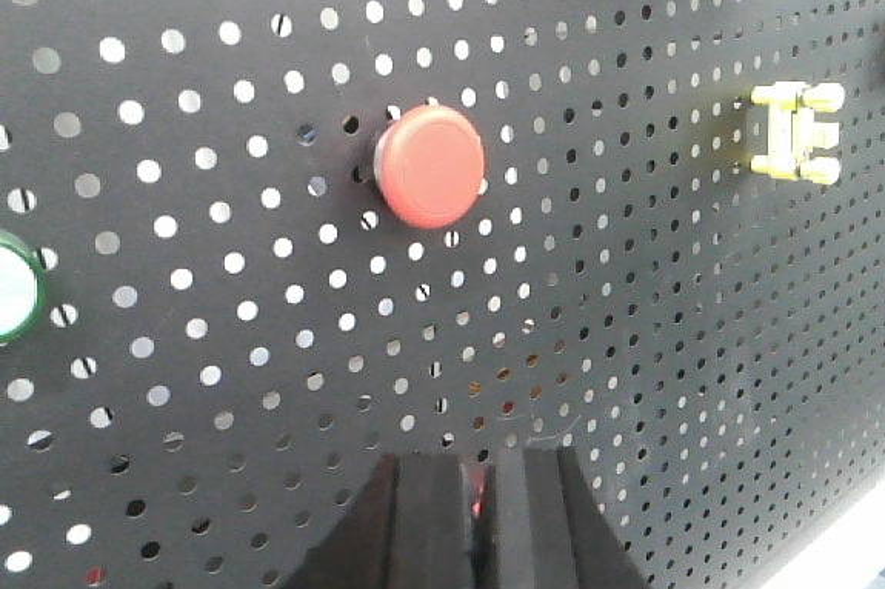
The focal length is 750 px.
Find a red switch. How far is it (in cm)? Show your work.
Position in the image: (428, 162)
Edges: (405, 114), (457, 219)
Apparent size = √((457 − 405)² + (219 − 114)²) = 117 px
Physical size ≈ 3.6 cm
Depth = focal length × physical size ÷ apparent size = 750 × 3.6 ÷ 117 = 23.1 cm
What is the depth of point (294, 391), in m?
0.247
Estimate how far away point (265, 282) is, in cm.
23.4
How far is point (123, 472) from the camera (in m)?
0.221
